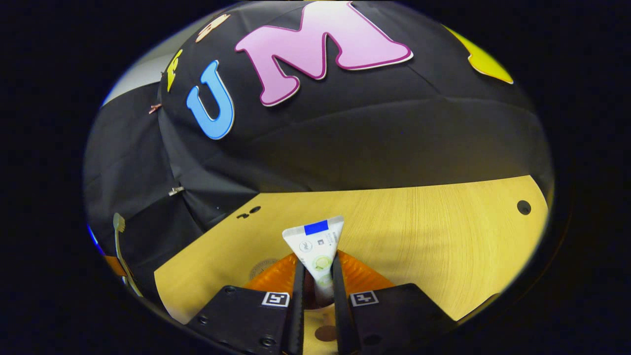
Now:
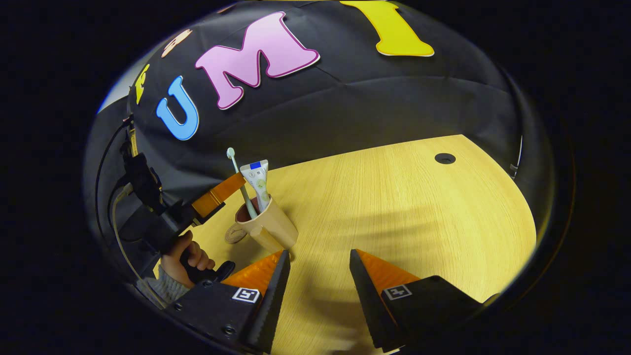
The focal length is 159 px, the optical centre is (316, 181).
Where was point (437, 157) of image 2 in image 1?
[518, 205]
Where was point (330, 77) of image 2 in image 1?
[426, 84]
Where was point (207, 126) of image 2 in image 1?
[245, 126]
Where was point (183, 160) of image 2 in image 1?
[212, 161]
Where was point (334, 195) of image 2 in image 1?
[418, 256]
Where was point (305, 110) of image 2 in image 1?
[388, 123]
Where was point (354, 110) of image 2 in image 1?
[448, 134]
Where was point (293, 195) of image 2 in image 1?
[356, 243]
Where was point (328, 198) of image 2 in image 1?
[409, 259]
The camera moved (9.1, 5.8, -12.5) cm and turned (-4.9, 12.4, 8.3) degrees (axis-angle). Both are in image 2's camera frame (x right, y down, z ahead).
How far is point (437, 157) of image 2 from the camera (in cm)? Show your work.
Same point in image 1: (518, 205)
Lens distortion: too large to triangulate
Estimated depth: about 31.2 cm
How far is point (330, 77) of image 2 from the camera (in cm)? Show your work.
Same point in image 1: (426, 84)
Lens distortion: too large to triangulate
Estimated depth: about 32.2 cm
